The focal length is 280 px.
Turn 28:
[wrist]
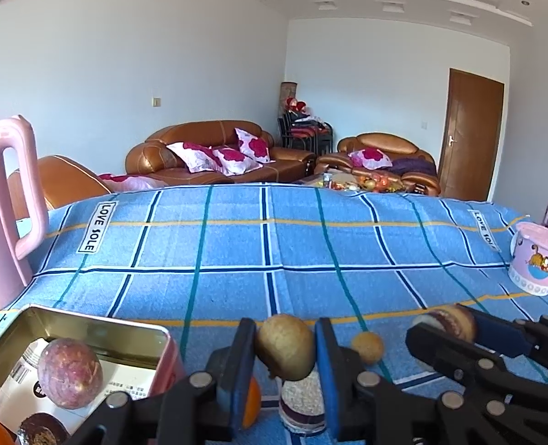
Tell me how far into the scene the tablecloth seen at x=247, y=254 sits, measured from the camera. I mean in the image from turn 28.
1.0 ft

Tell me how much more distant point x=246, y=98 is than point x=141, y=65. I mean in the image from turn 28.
4.8 ft

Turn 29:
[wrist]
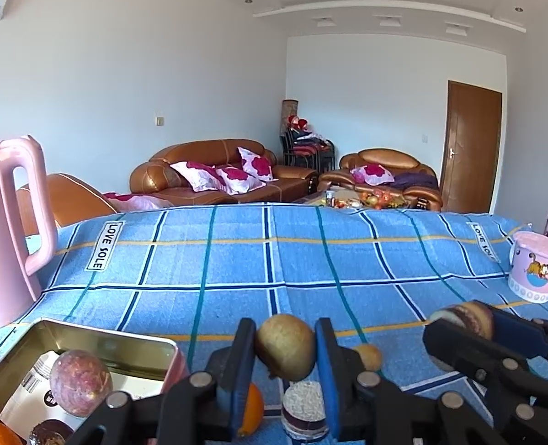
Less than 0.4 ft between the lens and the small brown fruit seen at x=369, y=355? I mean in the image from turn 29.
nope

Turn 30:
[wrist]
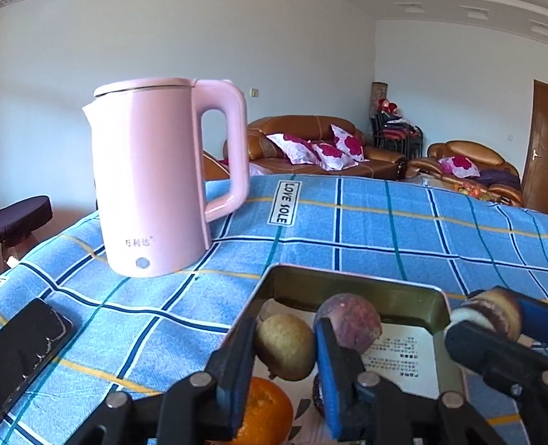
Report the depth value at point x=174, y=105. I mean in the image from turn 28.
8.6 ft

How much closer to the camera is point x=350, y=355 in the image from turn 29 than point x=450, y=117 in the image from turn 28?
10.6 ft

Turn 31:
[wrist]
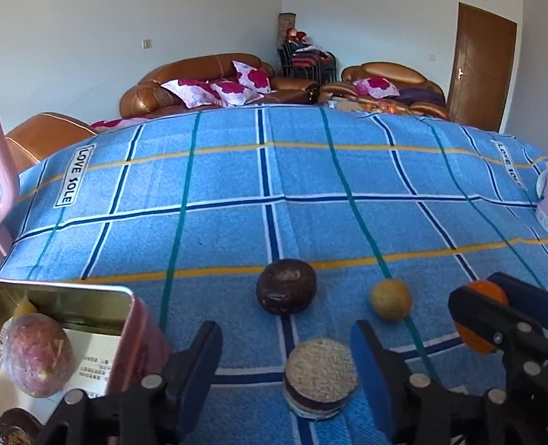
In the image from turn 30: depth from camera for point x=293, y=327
0.3 ft

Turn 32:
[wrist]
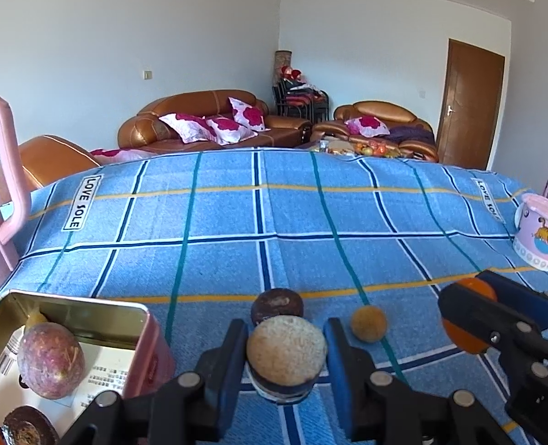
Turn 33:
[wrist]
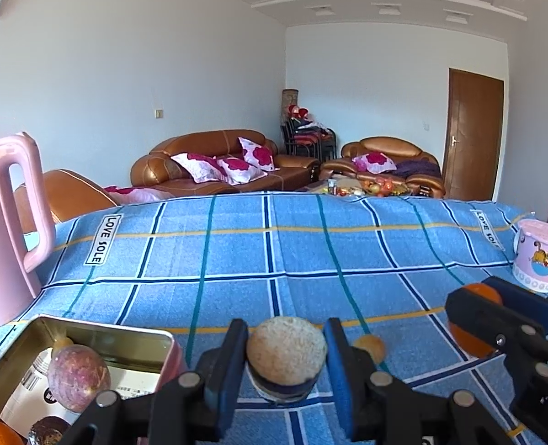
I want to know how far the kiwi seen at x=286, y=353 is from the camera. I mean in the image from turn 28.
0.3 ft

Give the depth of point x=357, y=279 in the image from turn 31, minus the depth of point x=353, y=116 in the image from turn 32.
-10.7 ft

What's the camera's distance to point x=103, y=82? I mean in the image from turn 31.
6.0 ft

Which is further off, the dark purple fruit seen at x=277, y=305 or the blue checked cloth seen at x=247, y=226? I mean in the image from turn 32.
the blue checked cloth

